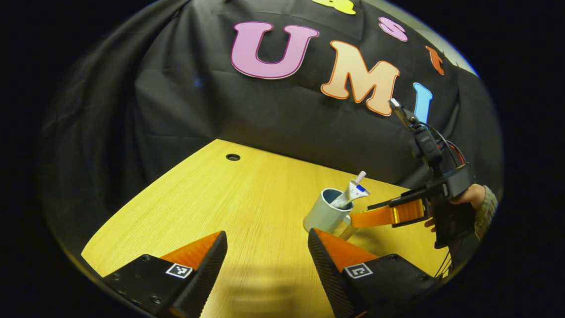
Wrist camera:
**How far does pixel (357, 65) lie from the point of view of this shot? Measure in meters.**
0.464 meters

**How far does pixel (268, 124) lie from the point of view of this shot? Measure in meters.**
0.607 meters

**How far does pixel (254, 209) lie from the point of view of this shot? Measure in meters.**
0.350 meters

